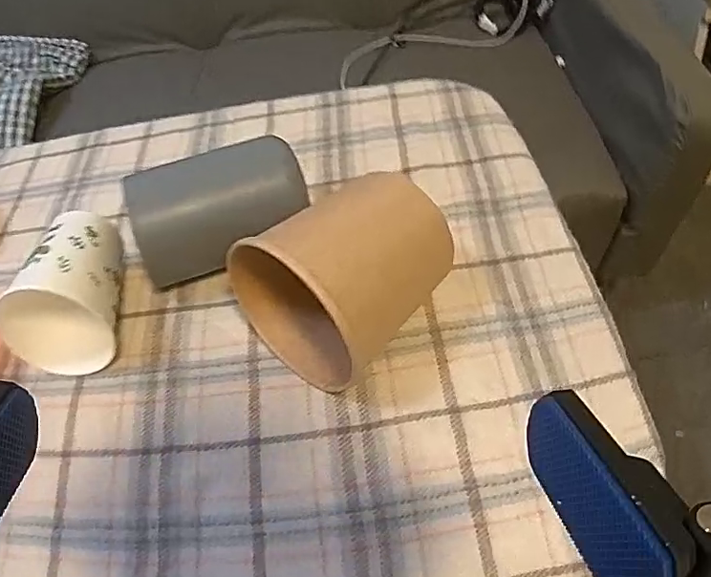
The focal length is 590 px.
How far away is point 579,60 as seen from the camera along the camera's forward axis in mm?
793

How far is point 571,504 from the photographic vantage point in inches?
3.75

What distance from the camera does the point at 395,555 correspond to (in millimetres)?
252

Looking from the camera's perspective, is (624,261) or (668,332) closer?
(624,261)

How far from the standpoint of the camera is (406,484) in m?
0.274

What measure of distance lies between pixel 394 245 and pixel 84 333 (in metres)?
0.177

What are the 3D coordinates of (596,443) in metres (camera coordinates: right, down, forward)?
(0.041, 0.027, 0.092)

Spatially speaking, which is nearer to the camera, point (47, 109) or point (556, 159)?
point (556, 159)

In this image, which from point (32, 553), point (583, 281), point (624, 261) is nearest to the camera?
point (32, 553)

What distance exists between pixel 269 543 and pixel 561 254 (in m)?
0.240

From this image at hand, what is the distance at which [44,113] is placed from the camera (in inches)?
33.60

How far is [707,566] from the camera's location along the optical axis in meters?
0.064

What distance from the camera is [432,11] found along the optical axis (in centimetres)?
93.4

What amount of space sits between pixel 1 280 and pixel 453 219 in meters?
0.320

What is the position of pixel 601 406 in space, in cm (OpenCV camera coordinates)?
(13.1, 6.5, 29.0)

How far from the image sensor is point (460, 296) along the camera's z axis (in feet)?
1.124

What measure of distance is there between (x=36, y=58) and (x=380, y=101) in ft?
2.566

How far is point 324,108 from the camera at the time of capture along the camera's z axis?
467mm

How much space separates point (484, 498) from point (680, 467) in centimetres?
65.5

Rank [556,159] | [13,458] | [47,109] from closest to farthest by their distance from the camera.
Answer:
[13,458] < [556,159] < [47,109]

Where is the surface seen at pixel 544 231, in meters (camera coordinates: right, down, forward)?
(0.123, -0.034, 0.370)

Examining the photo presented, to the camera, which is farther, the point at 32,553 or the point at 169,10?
the point at 169,10

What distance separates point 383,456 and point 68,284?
0.184 m
